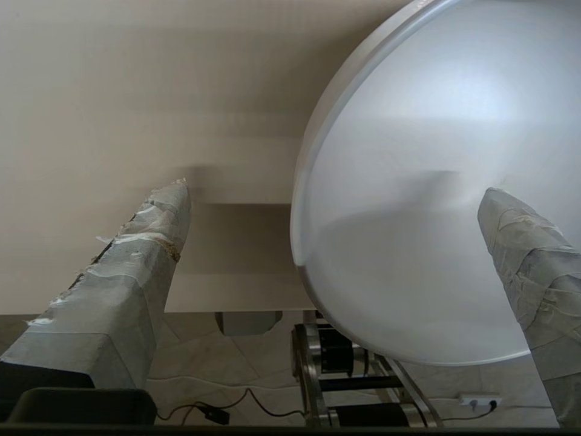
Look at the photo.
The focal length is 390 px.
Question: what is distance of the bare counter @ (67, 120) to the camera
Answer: around 15cm

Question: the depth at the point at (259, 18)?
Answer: around 13cm

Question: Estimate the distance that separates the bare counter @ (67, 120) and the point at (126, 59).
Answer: around 3cm

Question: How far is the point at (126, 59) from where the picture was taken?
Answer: around 14cm

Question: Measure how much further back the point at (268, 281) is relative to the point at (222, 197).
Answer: around 3cm

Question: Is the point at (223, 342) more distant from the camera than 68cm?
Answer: yes

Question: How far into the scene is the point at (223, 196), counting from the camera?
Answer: around 17cm

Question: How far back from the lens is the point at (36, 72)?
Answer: around 14cm

